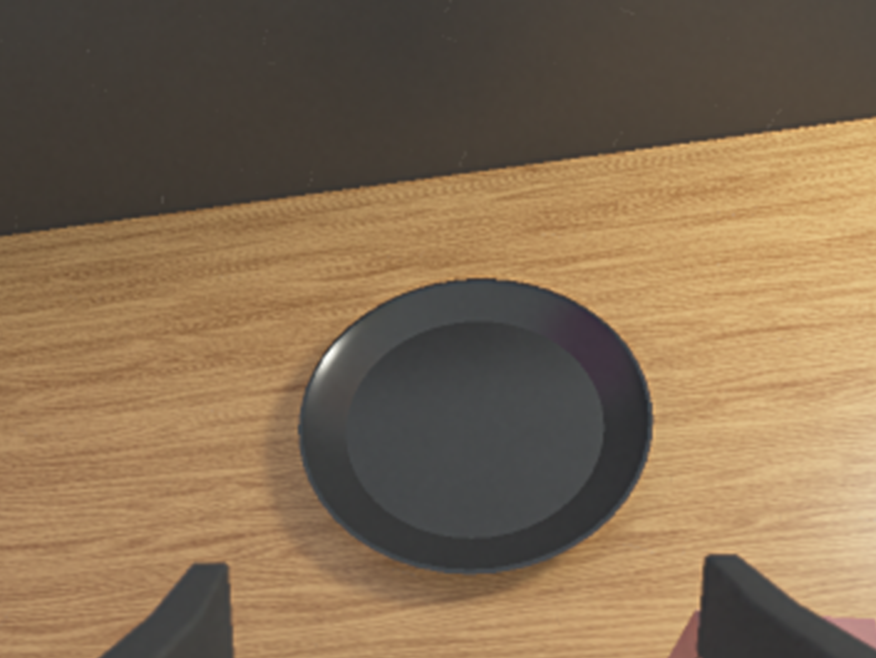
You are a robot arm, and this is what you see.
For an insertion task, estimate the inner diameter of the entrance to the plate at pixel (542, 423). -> Around 268 mm
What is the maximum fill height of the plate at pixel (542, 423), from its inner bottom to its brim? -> Around 20 mm
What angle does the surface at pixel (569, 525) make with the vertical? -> Around 58 deg
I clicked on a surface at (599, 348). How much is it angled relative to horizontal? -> Around 32 deg
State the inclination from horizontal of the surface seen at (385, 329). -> Around 32 deg
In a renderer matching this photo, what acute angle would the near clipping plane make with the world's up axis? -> Around 49 deg
